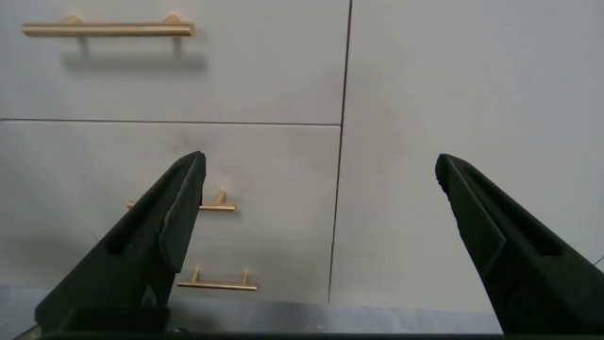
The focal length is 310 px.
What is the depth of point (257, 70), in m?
0.290
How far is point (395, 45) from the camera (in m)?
0.269
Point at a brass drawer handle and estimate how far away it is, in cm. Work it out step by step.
Position in the image: (72, 27)
Edge pixels: (22, 27), (192, 25)
Span in pixels = sqrt((192 - 22)**2 + (27 - 25)**2) = 170 px
Actual span ~ 13.4 cm
Distance from the camera = focal length * actual span / span in pixels = 310 * 13.4 / 170 = 24.4 cm
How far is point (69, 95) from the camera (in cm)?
31.6
